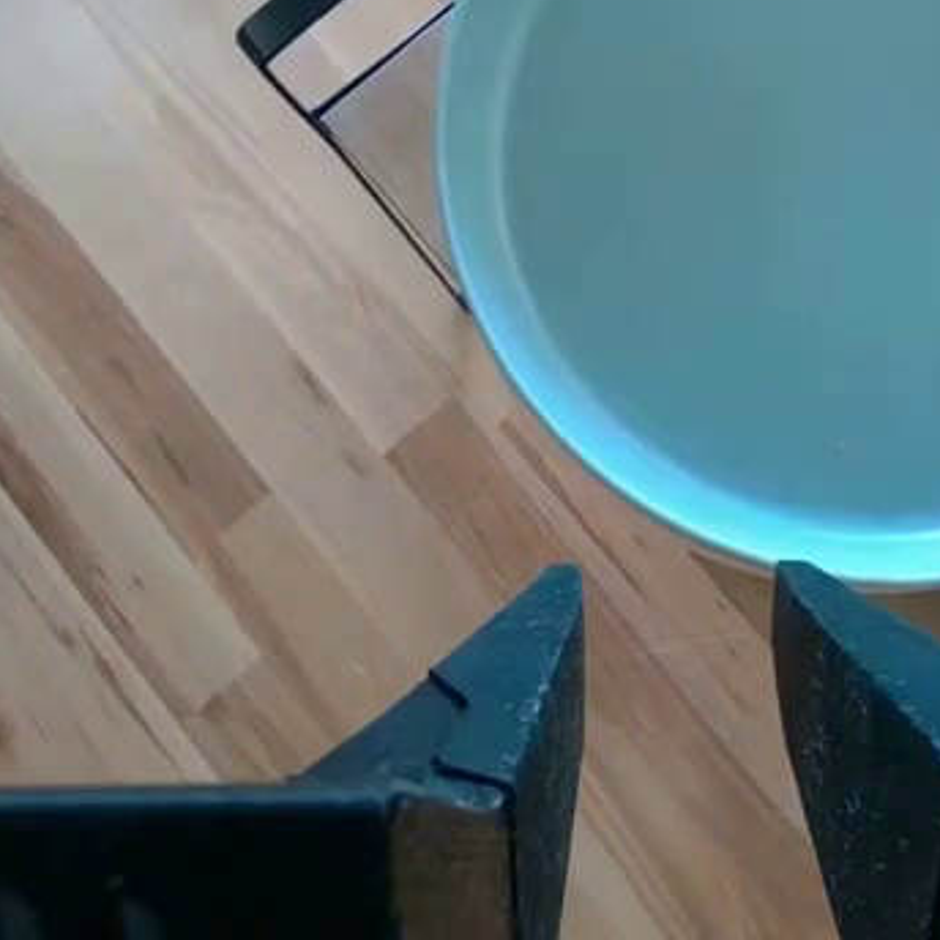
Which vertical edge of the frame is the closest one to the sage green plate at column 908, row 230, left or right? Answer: Right
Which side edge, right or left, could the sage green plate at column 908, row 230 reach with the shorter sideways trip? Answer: Right
